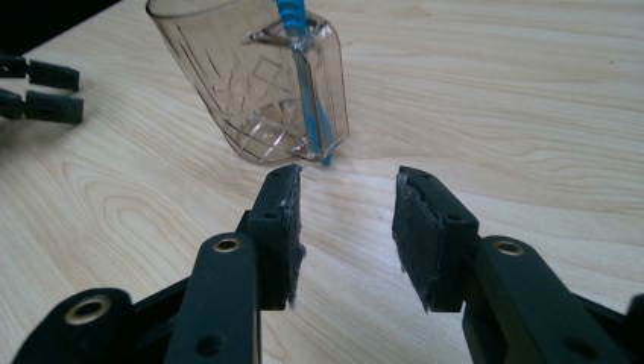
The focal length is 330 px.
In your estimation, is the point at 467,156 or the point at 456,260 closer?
the point at 456,260

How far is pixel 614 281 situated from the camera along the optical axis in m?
0.132

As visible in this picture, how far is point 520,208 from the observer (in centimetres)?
16.0

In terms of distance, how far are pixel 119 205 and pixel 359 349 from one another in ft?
0.597

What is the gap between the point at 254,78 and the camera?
159 millimetres

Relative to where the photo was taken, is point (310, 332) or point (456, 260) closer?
point (456, 260)

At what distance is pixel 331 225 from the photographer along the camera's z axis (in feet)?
0.577

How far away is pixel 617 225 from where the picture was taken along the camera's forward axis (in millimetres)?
145

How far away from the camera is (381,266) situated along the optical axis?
15.5cm

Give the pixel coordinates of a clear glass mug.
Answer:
[258, 84]

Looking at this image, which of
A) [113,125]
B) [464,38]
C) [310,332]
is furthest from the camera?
[113,125]

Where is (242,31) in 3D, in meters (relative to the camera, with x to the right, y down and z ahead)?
(-0.034, -0.066, 0.143)

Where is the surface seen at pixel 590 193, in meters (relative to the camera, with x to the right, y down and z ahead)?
(0.130, 0.005, 0.157)

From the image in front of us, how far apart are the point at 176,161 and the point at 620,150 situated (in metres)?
0.267

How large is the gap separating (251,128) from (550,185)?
160 millimetres

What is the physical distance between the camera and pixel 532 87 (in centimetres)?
21.1

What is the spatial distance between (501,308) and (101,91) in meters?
0.397

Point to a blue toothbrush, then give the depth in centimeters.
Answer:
[307,91], 15.3 centimeters

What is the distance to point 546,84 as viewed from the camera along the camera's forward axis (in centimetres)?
21.1
